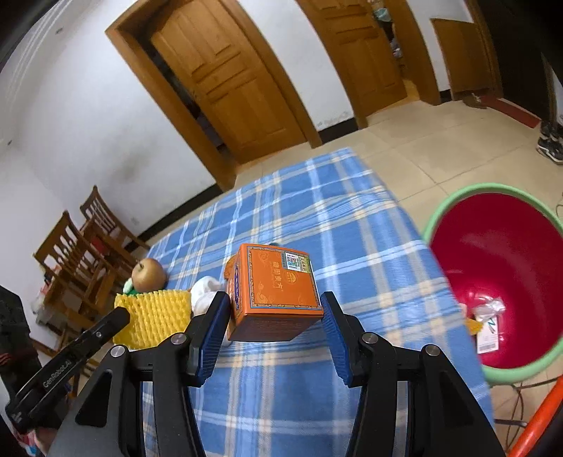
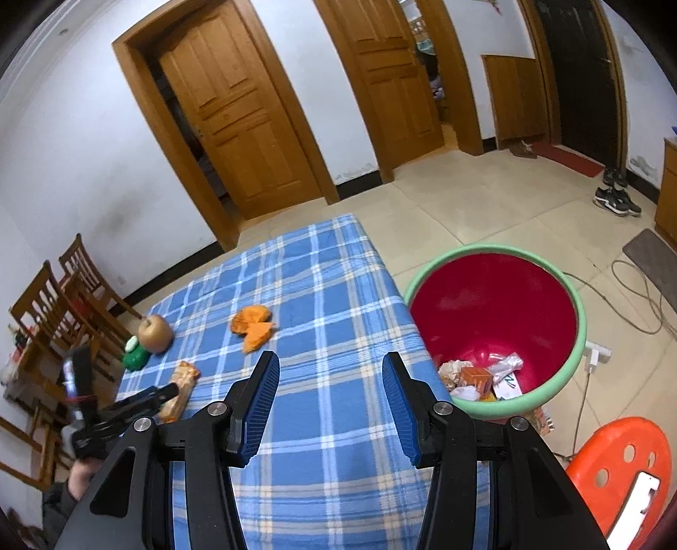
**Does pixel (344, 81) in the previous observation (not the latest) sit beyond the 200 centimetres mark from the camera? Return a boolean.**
False

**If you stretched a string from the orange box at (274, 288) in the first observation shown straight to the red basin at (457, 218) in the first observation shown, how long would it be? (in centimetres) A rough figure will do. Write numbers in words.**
Twenty-seven centimetres.

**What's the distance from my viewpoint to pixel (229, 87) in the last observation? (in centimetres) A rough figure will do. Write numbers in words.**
One hundred forty-nine centimetres.

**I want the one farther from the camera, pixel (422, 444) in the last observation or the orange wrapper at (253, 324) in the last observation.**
The orange wrapper at (253, 324) in the last observation.

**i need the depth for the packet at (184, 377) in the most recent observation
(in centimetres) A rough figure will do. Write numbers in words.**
Thirty-one centimetres.

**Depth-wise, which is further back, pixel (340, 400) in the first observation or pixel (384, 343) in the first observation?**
Pixel (340, 400) in the first observation.

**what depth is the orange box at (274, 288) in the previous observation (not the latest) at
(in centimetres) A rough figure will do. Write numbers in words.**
Eleven centimetres.

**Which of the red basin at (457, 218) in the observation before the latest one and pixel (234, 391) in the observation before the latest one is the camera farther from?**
The red basin at (457, 218) in the observation before the latest one.

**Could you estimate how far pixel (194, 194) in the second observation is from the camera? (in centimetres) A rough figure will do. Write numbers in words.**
One hundred sixty-five centimetres.

